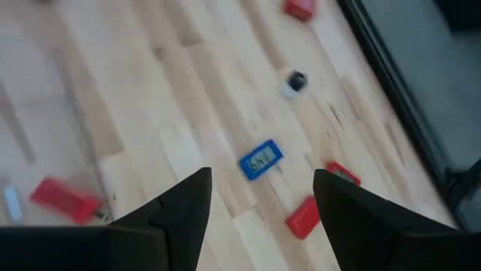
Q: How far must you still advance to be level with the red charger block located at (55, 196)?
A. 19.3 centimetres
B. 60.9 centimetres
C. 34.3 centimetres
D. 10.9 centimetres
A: D.
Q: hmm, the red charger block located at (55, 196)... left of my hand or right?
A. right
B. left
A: B.
